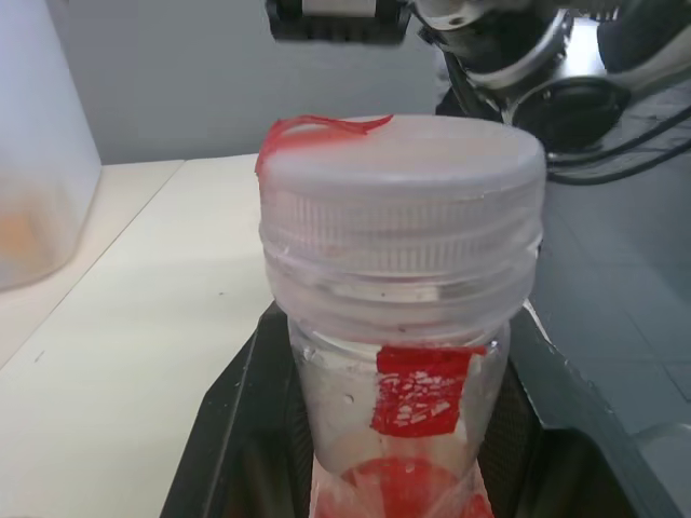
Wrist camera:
Okay, the spot at pixel (585,29) versus the spot at pixel (333,324): which one's closer to the camera? The spot at pixel (333,324).
Does the camera see the spot at pixel (519,113) at a greater distance than the spot at pixel (559,19)? Yes.
How far away does the spot at pixel (428,426) sit from the point where this was shot? Roughly is fine. Write numbers in words. Fifty-nine millimetres.
depth from camera for the spot at pixel (526,112)
Roughly is fine. Write numbers in words. Two hundred fifty millimetres.
How far does the spot at pixel (594,46) lie from the point of view of this shot? Roughly is fine. Write numbers in words. Two hundred twenty-eight millimetres.
